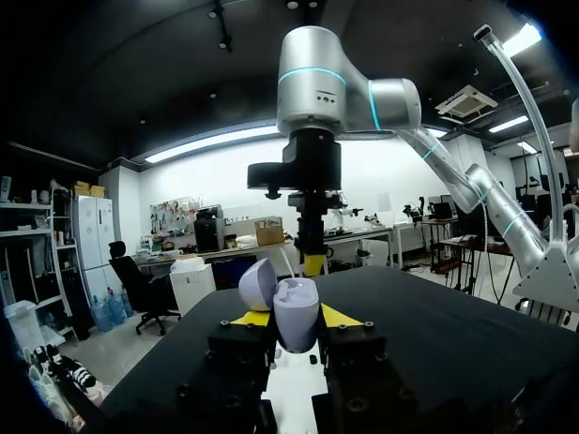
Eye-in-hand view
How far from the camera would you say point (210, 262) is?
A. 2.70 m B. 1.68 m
A.
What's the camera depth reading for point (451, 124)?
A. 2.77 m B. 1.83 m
A.
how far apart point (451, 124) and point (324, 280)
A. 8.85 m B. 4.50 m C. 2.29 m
B.
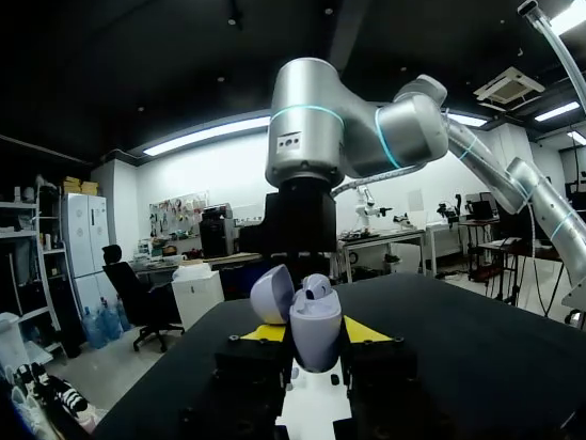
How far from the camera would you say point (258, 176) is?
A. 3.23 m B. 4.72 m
A.
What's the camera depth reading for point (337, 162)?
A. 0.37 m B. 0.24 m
B.
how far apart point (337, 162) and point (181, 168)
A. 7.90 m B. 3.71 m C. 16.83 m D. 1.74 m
B.
